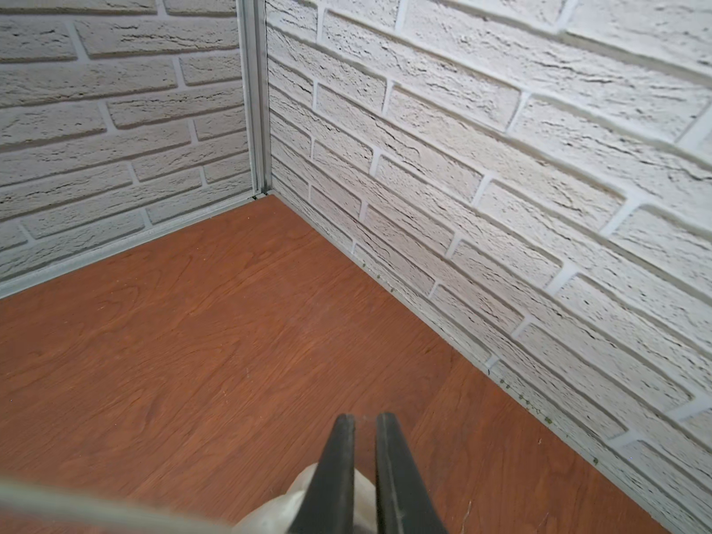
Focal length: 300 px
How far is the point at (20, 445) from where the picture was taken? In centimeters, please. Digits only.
33.7
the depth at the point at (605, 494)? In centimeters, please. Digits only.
38.2
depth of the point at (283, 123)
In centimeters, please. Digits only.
64.8
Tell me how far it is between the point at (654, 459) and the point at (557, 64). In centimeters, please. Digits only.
47.1
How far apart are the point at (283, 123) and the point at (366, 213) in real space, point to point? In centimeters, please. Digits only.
26.6
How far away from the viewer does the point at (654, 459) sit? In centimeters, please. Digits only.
37.7
